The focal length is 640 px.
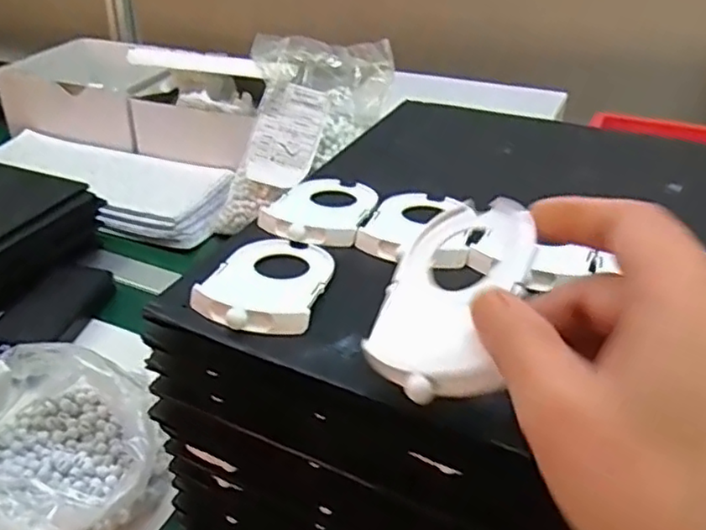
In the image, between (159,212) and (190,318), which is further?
(159,212)

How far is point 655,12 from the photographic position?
160.1 centimetres

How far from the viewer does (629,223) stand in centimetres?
20.8

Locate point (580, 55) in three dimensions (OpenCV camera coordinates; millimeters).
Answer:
(568, -532, 1761)

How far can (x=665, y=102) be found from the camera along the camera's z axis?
170.6cm

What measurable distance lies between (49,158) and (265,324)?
0.690 m

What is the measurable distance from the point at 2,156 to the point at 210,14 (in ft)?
4.558

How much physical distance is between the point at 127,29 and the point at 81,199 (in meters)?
0.532

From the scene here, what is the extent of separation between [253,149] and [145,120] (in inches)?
9.47

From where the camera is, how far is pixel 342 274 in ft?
1.103

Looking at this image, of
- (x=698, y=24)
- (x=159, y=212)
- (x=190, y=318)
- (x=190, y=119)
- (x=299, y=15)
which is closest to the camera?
(x=190, y=318)

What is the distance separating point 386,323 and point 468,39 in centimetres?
182.3

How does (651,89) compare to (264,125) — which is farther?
(651,89)

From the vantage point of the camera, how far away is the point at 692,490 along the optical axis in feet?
0.505

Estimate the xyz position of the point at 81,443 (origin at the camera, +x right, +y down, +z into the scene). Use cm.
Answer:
(-20.9, 13.7, 46.6)

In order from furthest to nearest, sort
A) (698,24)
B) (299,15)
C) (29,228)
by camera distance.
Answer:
(299,15)
(698,24)
(29,228)

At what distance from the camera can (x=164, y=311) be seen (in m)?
0.300

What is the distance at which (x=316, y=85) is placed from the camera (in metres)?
0.696

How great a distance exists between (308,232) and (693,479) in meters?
0.240

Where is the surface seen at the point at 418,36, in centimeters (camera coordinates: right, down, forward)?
(19.0, -70.1, 205.2)

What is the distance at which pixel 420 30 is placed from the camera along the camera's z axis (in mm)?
2046

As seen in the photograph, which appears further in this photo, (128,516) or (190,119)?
(190,119)

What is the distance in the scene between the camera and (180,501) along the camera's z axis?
0.387 metres
